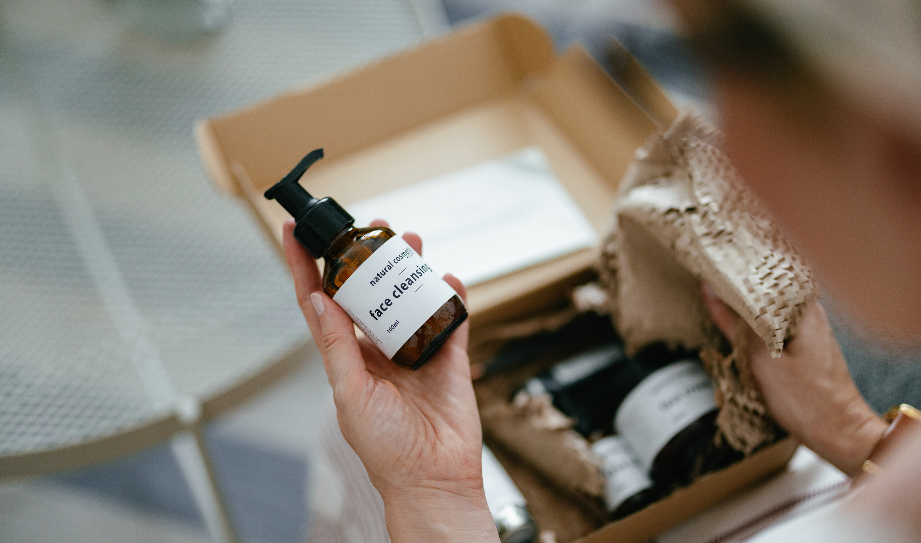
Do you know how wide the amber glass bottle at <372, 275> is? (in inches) 1.8 inches
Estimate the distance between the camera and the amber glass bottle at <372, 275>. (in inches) 13.3 inches
